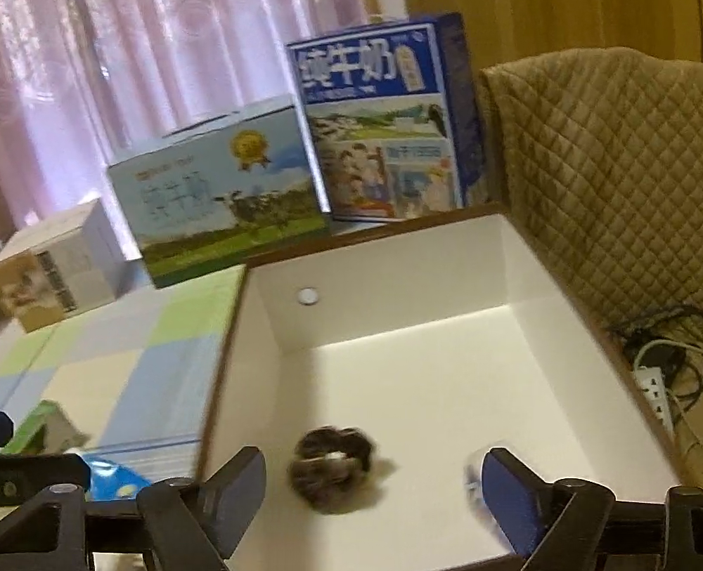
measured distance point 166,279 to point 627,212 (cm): 70.5
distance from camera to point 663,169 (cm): 71.4
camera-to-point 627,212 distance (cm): 74.5
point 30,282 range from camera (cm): 68.8
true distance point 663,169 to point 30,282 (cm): 98.6
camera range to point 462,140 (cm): 62.9
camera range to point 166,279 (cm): 72.5
